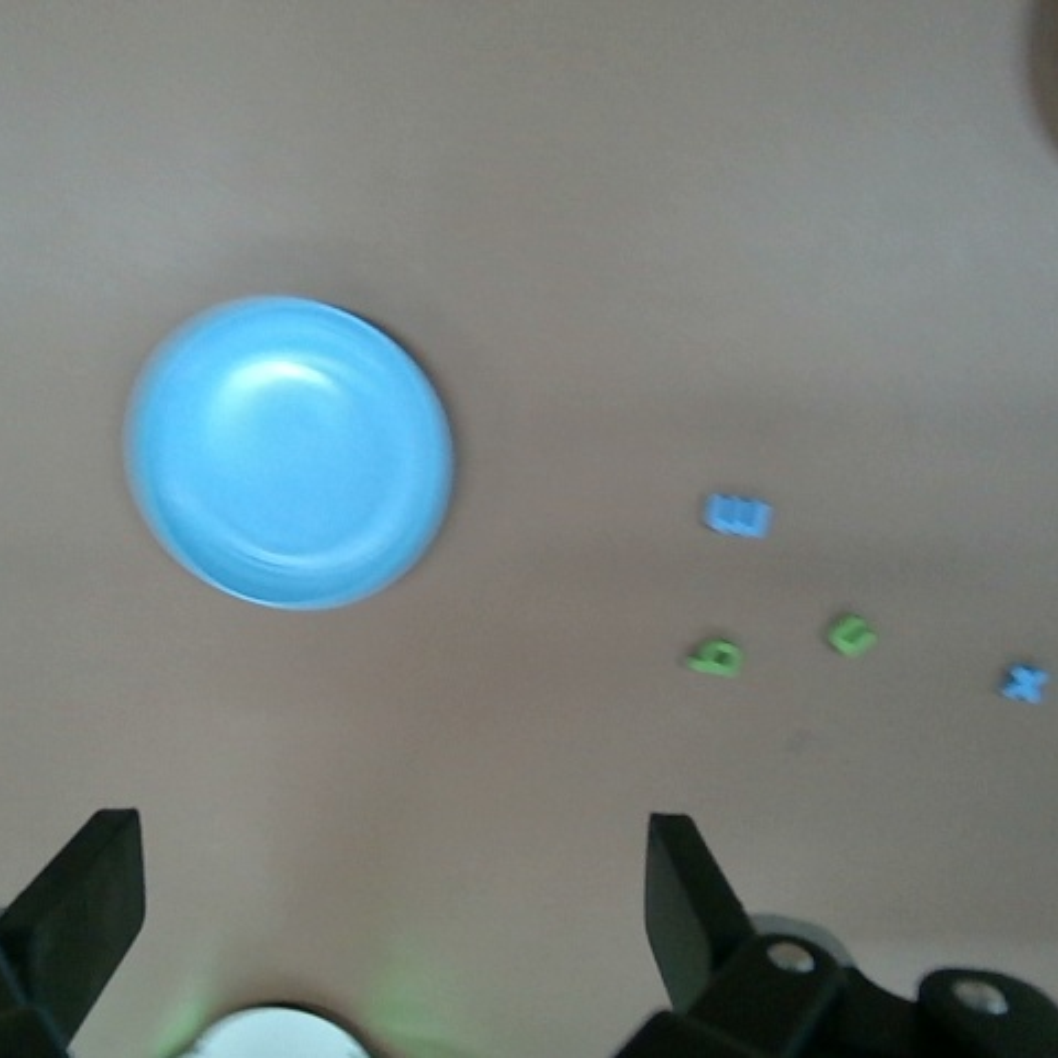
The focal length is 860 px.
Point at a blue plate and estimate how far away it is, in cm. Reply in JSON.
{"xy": [285, 455], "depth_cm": 56.5}
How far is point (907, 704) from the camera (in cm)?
61.9
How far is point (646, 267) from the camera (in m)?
0.538
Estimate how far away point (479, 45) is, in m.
0.505
